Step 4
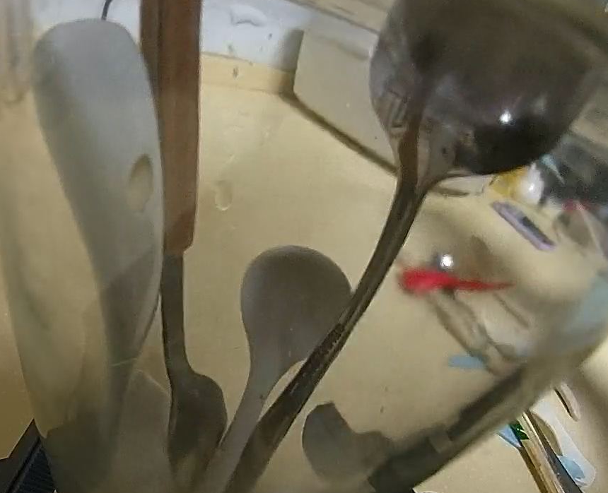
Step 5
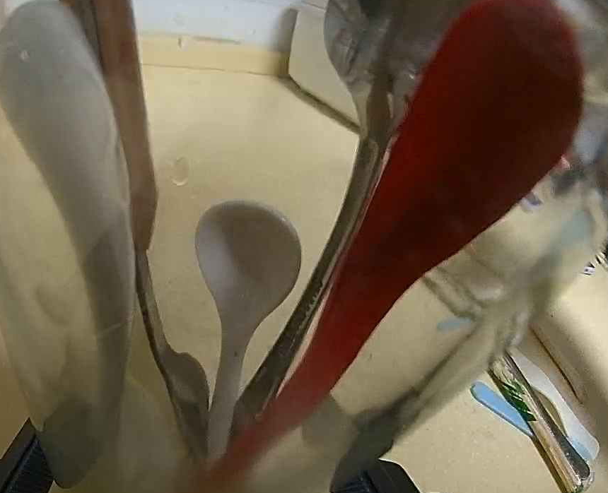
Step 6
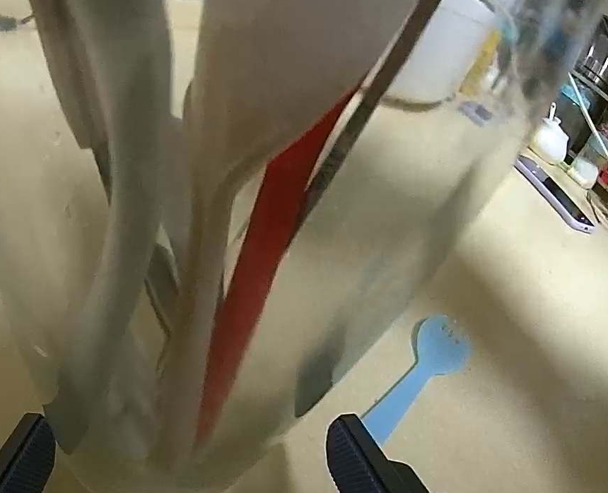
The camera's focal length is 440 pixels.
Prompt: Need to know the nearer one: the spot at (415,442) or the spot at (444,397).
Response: the spot at (415,442)

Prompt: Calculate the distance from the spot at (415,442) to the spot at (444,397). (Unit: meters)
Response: around 0.033 m

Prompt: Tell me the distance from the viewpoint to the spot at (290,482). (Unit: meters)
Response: around 0.131 m

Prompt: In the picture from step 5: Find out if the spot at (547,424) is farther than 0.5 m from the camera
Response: no

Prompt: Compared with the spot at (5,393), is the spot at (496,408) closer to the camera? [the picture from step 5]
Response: no

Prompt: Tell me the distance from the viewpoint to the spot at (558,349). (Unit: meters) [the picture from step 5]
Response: around 0.308 m

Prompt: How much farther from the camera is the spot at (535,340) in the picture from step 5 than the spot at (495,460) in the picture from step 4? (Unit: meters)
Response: 0.094 m

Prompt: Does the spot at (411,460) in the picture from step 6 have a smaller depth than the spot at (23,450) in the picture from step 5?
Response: no

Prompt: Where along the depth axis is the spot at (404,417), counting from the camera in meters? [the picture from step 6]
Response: around 0.170 m

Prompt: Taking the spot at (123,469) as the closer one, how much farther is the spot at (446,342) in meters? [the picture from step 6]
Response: around 0.104 m

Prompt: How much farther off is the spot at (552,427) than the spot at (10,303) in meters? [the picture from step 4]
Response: around 0.093 m

